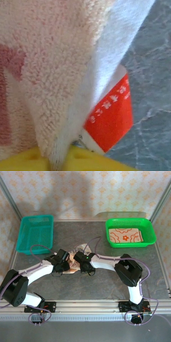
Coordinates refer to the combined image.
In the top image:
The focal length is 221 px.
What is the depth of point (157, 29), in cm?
8.1
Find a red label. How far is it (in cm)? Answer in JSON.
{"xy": [110, 114], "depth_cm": 8.7}
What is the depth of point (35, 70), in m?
0.09
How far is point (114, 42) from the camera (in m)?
0.08
